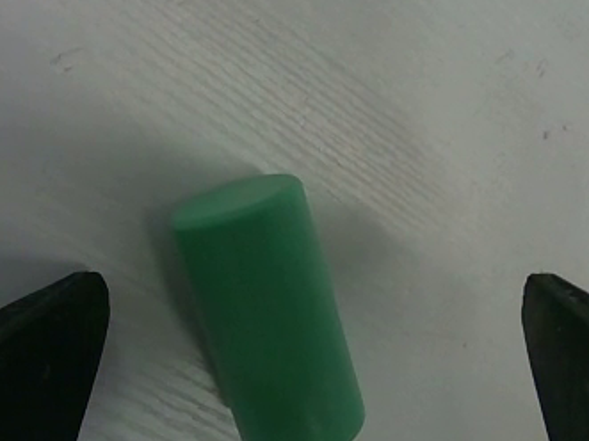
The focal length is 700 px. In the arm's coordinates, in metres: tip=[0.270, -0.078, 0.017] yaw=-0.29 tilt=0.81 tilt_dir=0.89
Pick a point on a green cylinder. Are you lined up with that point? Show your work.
Green cylinder: at (250, 248)
Where the gripper would land if it went straight down: (307, 322)
Offset right in the picture ≈ -0.014 m
Offset up in the picture ≈ 0.018 m
Picture right, in the arm's axes = (cos(yaw), sin(yaw)) = (cos(-0.29), sin(-0.29)) = (0.958, -0.286)
Picture up, in the arm's axes = (-sin(yaw), cos(yaw)) = (0.286, 0.958)
Move = offset right × picture right + offset up × picture up = -0.014 × (0.958, -0.286) + 0.018 × (0.286, 0.958) = (-0.008, 0.021) m
New position = tip + move = (0.270, -0.078) + (-0.008, 0.021) = (0.262, -0.057) m
Distance to move = √((-0.008)² + 0.021²) = 0.022 m
Lined up (within 0.02 m)? 0.022 ≥ 0.02, so no
